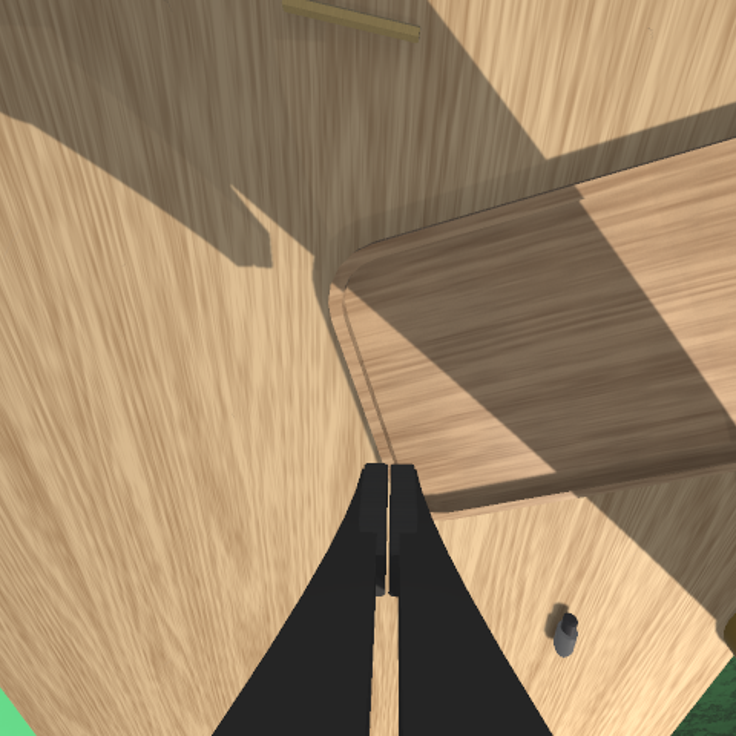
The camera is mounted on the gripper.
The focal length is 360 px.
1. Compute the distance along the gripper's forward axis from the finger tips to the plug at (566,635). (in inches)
~2.8 inches
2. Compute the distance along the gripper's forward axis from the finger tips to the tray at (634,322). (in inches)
~2.8 inches
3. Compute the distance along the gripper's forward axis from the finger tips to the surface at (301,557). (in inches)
~3.4 inches
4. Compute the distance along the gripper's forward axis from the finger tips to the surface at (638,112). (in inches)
~2.9 inches
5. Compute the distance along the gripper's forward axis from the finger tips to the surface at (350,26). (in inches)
~2.9 inches
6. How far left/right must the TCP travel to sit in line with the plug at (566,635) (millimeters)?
Right by 129 millimeters
